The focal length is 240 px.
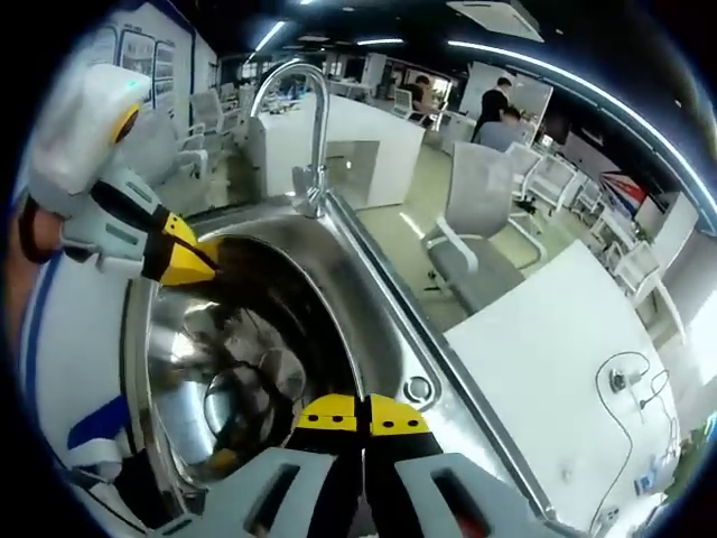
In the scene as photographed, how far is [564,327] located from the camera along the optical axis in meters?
0.442

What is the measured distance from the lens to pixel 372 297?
366 mm

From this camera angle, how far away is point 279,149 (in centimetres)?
116.6

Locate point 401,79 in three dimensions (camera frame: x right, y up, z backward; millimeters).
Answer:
(658, 4130, -3635)

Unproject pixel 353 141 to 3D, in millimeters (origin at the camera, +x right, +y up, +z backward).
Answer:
(-111, 906, -1404)

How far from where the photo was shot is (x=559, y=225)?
281.3 cm

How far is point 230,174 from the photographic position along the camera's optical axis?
2.001 metres

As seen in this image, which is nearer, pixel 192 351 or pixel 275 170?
pixel 192 351

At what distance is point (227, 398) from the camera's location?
0.141 metres

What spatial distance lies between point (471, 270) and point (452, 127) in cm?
368.3

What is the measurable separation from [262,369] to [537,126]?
4.239 meters

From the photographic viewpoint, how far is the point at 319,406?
0.084 metres

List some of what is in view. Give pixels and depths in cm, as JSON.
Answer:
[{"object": "faucet", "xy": [322, 126], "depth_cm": 34.0}]

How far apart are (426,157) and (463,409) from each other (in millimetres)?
3622

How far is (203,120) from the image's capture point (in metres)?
1.637

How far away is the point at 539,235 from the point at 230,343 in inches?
123.64

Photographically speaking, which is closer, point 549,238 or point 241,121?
point 241,121

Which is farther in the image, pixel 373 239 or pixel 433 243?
pixel 433 243
